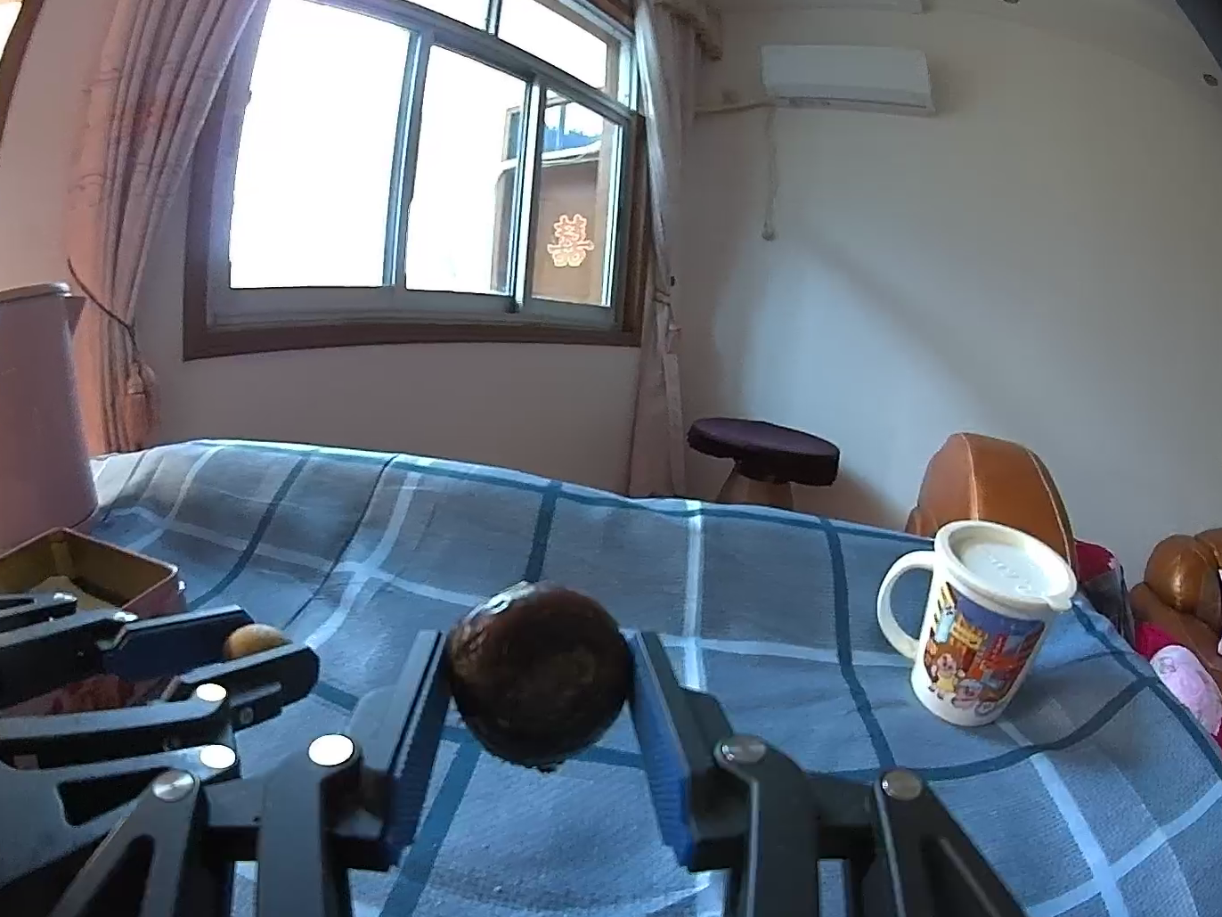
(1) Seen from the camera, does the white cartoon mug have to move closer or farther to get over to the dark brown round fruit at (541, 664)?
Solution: closer
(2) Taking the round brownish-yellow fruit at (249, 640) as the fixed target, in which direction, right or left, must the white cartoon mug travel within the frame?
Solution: left
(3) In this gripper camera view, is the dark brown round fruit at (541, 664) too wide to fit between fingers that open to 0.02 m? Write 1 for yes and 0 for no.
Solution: 1
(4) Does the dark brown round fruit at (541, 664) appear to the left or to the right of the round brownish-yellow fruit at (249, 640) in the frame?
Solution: right
